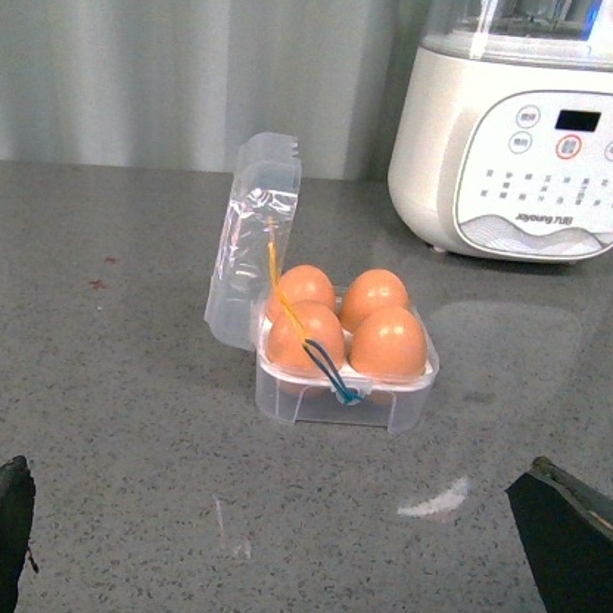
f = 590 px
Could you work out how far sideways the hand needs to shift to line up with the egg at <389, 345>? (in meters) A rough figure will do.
right by 0.08 m
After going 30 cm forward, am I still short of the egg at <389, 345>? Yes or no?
no
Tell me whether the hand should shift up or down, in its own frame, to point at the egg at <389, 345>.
down
